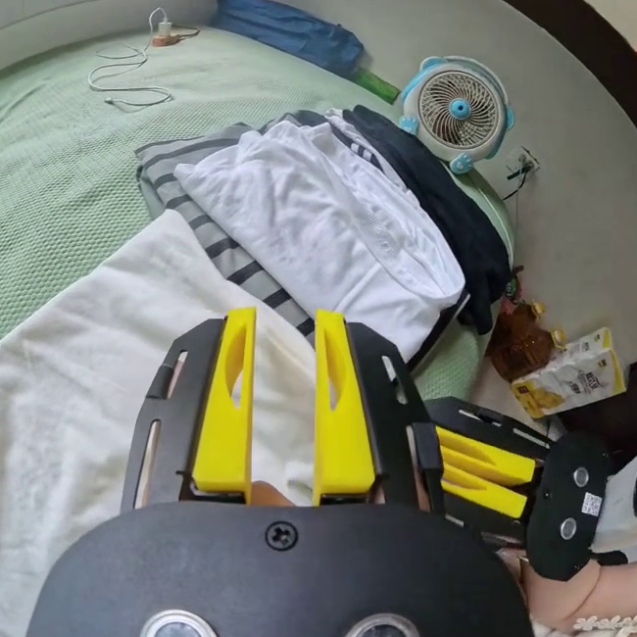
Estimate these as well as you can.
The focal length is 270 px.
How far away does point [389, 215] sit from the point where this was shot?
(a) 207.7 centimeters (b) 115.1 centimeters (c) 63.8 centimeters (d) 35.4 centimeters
d
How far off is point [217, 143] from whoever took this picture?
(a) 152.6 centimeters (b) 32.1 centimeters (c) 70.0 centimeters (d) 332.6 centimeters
b
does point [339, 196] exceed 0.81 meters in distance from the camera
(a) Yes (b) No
b
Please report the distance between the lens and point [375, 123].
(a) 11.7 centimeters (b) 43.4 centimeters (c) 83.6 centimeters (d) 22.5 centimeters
b
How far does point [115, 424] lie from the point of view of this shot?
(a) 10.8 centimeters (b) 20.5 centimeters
b
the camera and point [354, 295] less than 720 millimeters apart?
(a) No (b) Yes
b
